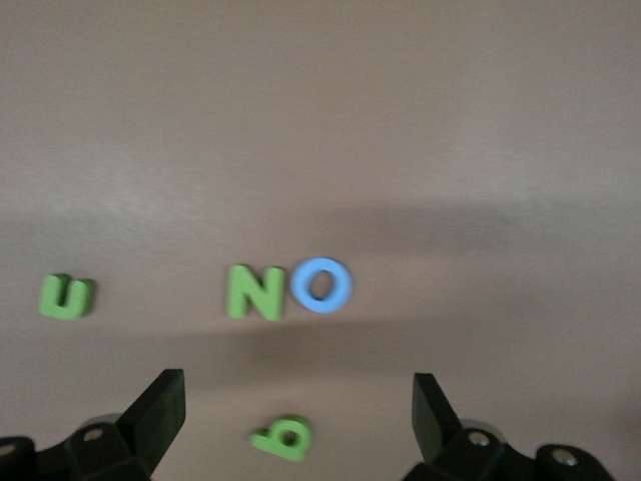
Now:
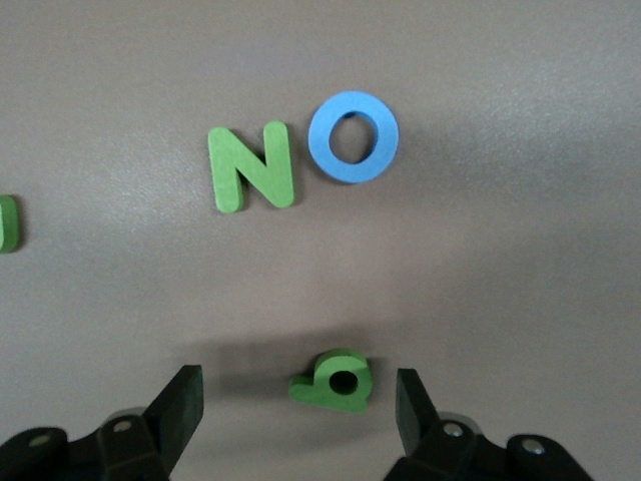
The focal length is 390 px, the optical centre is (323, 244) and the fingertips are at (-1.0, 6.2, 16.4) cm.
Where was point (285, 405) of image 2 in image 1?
[244, 448]
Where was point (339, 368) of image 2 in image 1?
[288, 428]
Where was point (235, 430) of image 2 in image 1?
[205, 461]
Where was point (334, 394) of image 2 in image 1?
[282, 445]
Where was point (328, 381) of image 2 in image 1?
[279, 436]
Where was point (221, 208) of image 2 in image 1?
[229, 314]
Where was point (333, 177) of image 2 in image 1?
[305, 307]
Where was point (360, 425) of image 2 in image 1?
[297, 470]
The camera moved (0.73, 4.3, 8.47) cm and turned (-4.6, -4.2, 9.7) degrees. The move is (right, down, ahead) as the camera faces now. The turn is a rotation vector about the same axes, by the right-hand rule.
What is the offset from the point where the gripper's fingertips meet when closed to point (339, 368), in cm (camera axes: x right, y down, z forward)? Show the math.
In image 1: (288, 428)
Lens distortion: small, but the point shifts too little to triangulate reliably
Estimated depth ≈ 15.5 cm
Right of the camera = (x − centre x) × depth ÷ focal length = (339 − 323) × 15.5 ÷ 390 = 0.6 cm
Down from the camera = (y − centre y) × depth ÷ focal length = (368 − 244) × 15.5 ÷ 390 = 4.9 cm
From the fingertips = (right, down, depth) − fingertips = (0.6, 4.9, 15.5) − (-1.0, 6.2, 16.4) = (1.6, -1.3, -0.9) cm
Would closing now pinch that exact spot? maybe
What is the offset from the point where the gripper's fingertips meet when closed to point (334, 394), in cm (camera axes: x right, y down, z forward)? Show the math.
In image 1: (282, 445)
Lens distortion: small, but the point shifts too little to triangulate reliably
Estimated depth ≈ 15.7 cm
Right of the camera = (x − centre x) × depth ÷ focal length = (334 − 323) × 15.7 ÷ 390 = 0.4 cm
Down from the camera = (y − centre y) × depth ÷ focal length = (394 − 244) × 15.7 ÷ 390 = 6.0 cm
From the fingertips = (right, down, depth) − fingertips = (0.4, 6.0, 15.7) − (-1.0, 6.2, 16.4) = (1.4, -0.2, -0.7) cm
Would closing now pinch that exact spot? yes
